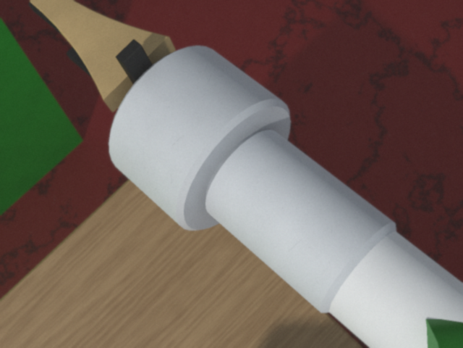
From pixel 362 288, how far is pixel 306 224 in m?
0.034

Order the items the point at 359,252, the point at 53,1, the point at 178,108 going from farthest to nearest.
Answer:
the point at 53,1 → the point at 178,108 → the point at 359,252

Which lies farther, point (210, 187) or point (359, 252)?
point (210, 187)

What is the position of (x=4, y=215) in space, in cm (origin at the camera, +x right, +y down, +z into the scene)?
(-43.8, 8.0, 127.3)

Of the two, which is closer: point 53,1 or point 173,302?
point 53,1

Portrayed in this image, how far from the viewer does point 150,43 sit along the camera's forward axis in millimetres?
313

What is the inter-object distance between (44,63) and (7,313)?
36.95 inches

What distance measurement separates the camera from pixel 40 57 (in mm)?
1356

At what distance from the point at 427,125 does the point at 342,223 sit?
112.6 cm

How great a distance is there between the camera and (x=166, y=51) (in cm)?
31.8

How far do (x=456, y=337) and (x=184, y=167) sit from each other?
128mm

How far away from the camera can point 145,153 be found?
0.298 metres

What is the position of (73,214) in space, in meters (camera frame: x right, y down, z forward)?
(-0.306, 0.078, 1.276)

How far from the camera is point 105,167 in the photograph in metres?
1.300

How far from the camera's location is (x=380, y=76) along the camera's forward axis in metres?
1.358

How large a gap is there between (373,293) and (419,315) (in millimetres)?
19

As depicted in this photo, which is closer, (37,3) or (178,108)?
(178,108)

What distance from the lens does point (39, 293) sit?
1.659ft

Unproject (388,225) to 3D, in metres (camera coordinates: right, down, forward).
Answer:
(0.066, 0.021, 0.276)

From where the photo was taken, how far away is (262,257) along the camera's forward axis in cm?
29.2

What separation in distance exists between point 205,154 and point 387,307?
0.097m

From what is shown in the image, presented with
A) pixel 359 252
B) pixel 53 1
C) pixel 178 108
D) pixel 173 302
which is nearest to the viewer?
pixel 359 252

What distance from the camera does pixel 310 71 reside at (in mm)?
1359
